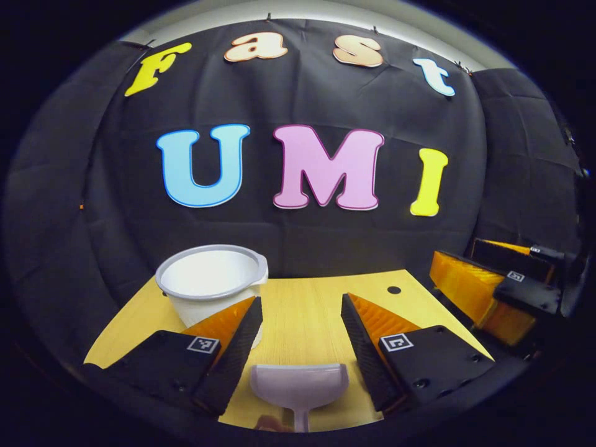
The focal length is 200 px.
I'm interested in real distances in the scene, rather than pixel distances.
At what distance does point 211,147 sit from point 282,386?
584mm

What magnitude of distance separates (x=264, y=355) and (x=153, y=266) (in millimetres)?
508

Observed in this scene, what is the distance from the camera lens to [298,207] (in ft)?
1.669

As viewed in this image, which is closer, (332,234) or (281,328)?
(281,328)

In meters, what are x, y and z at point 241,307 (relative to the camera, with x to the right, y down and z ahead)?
(-0.039, 0.065, 0.123)

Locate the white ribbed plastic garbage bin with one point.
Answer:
(211, 282)

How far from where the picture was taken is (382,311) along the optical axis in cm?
10.5

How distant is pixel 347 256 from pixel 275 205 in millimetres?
271

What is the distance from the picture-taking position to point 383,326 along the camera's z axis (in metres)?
0.088

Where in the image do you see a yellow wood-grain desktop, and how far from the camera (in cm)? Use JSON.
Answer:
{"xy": [304, 310], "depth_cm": 44.0}

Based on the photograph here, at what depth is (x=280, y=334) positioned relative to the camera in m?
0.359

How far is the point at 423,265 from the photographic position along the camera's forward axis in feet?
2.045

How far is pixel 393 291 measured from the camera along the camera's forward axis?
0.500m

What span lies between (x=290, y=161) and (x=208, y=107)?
0.274 meters

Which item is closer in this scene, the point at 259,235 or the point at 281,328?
the point at 281,328

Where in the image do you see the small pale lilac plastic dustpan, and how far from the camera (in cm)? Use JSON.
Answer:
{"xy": [299, 383], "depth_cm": 21.7}

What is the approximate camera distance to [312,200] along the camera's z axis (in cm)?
50.5

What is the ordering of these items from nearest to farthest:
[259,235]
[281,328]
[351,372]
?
[351,372] < [281,328] < [259,235]

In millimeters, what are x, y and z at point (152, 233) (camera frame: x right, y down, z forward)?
(-453, 28, 500)

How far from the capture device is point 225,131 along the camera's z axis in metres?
0.419
